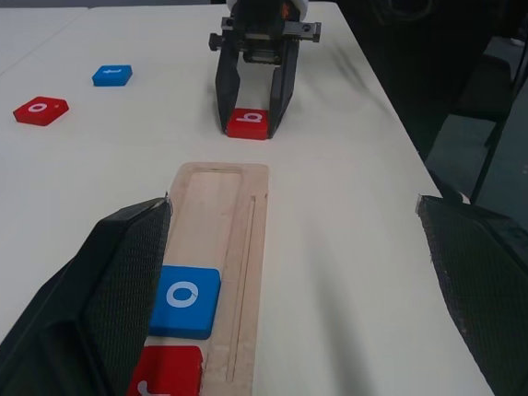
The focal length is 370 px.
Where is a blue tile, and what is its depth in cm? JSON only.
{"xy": [187, 295], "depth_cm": 16.0}
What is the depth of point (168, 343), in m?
0.15
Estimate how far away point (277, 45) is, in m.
0.28
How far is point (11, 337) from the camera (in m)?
0.06
